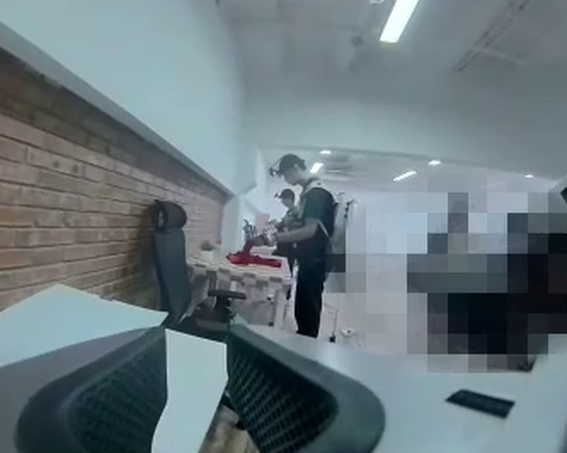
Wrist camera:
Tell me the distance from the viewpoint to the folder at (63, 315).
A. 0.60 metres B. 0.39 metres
B
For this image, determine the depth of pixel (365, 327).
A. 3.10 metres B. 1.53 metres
A
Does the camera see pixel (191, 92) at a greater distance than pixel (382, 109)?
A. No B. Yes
A
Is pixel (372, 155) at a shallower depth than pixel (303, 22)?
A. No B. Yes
A
